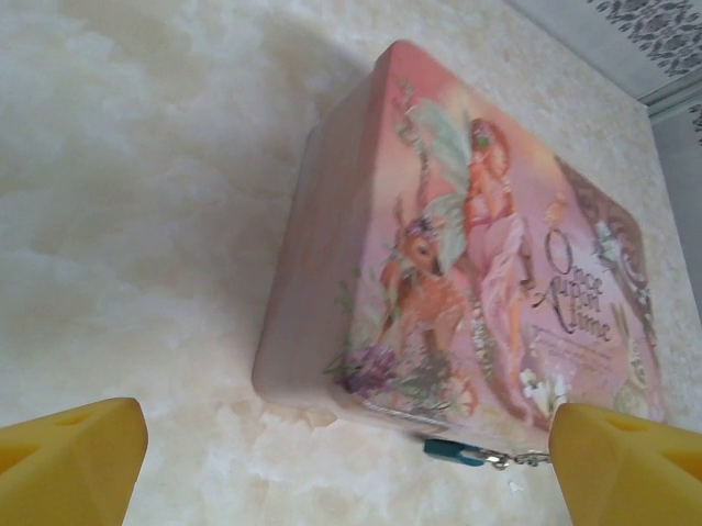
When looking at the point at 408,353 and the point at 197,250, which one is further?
the point at 197,250

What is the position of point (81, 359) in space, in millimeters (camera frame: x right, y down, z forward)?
(-111, 40, 174)

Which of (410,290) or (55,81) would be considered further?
(55,81)

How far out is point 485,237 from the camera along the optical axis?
0.209 m

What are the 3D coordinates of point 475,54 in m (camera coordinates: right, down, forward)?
(0.120, -0.202, 0.419)

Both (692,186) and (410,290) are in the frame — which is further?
(692,186)

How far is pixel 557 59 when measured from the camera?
533 mm

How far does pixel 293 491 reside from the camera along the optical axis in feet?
0.690

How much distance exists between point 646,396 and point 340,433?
188 mm

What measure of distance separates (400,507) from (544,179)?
20.8 cm

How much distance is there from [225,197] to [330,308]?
101 millimetres

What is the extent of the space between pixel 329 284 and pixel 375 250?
24mm

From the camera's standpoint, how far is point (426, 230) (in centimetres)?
18.6

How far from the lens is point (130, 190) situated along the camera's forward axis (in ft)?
0.663

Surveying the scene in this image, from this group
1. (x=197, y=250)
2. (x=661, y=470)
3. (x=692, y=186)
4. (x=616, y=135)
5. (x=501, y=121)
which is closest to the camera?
(x=661, y=470)

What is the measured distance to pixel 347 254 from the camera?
17.0cm

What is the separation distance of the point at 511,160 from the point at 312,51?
15.5cm

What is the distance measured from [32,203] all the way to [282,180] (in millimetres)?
123

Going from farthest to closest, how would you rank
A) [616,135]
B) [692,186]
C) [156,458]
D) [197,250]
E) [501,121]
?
[692,186]
[616,135]
[501,121]
[197,250]
[156,458]

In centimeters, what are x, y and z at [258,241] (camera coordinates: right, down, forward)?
(-5.0, -1.2, 23.5)

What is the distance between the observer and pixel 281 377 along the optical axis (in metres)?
0.184

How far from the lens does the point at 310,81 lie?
0.286 meters

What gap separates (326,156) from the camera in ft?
0.757
